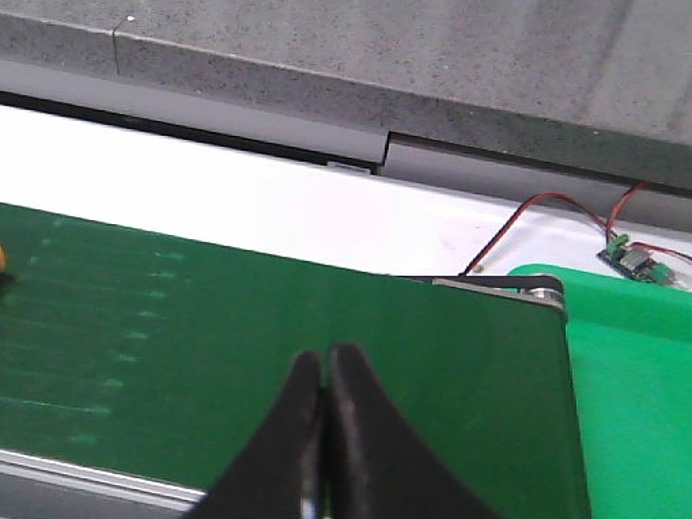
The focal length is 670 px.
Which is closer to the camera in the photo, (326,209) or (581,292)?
(581,292)

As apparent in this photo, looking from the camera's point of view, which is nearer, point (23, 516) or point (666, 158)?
point (23, 516)

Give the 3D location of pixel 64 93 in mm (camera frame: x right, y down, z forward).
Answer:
(-245, -145, 571)

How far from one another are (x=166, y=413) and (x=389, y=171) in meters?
0.331

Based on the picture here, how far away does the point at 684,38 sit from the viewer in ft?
2.123

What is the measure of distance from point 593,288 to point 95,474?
1.107ft

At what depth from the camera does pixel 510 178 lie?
569mm

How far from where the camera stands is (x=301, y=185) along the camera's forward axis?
556mm

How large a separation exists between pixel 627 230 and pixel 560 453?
29.6cm

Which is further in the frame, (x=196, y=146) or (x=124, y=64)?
(x=196, y=146)

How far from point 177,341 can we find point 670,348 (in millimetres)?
337

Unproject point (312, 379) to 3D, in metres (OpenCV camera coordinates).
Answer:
(-0.005, 0.018, 0.099)

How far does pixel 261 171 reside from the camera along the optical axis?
0.562 metres

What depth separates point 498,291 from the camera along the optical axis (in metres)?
0.399

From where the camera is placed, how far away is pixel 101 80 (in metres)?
0.555

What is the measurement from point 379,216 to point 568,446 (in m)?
0.255

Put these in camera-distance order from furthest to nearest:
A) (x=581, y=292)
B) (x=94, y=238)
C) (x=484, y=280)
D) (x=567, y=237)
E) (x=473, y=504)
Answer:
1. (x=567, y=237)
2. (x=581, y=292)
3. (x=484, y=280)
4. (x=94, y=238)
5. (x=473, y=504)

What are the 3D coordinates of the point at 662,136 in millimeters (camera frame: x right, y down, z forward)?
(235, -92, 505)

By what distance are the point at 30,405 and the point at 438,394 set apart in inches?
7.63

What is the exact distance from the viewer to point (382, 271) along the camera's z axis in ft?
1.640

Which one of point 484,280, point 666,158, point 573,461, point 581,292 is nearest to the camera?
point 573,461

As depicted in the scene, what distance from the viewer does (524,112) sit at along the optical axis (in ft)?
1.659

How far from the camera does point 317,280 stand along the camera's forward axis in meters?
0.386
